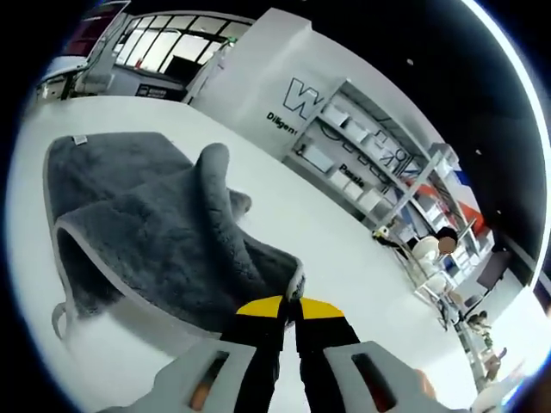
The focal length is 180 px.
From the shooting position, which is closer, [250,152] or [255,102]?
[250,152]

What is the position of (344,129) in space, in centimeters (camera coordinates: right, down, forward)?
(70.5, -103.4, 195.4)

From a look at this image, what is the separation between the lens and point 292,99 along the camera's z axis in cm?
218.5

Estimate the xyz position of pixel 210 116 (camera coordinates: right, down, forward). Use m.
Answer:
(-1.118, -1.448, 2.231)

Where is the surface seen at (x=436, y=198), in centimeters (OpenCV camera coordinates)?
(268.1, -29.6, 244.4)

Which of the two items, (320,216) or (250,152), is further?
(250,152)

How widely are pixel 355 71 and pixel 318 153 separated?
58.07 inches

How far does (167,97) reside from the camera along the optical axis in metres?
1.671

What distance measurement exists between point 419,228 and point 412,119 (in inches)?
73.90

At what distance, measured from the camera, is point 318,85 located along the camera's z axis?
206.0cm

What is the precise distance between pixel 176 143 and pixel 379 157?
2.229 metres

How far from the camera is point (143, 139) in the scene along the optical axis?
0.953ft

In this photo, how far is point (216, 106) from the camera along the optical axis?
85.07 inches

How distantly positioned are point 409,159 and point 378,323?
2.811m

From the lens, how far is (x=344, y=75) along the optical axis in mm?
1943

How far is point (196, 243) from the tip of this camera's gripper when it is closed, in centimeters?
13.5

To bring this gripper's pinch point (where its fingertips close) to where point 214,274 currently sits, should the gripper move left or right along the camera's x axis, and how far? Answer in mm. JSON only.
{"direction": "left", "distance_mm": 88}

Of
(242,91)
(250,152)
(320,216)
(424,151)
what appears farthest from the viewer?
(242,91)

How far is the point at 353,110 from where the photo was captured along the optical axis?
2141 mm

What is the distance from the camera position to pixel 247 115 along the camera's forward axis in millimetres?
2309

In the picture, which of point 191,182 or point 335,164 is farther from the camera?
point 335,164

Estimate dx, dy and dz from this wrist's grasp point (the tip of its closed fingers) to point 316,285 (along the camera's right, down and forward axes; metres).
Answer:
(0.042, 0.070, 0.178)

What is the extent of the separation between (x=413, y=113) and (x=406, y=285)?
2.734 meters

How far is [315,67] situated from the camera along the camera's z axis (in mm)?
1938

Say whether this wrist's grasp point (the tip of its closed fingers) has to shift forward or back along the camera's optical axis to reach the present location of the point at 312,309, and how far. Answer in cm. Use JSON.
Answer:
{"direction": "back", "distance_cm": 3.6}

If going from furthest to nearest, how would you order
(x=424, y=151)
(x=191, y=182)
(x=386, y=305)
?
(x=424, y=151) > (x=386, y=305) > (x=191, y=182)

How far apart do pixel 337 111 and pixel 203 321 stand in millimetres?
2219
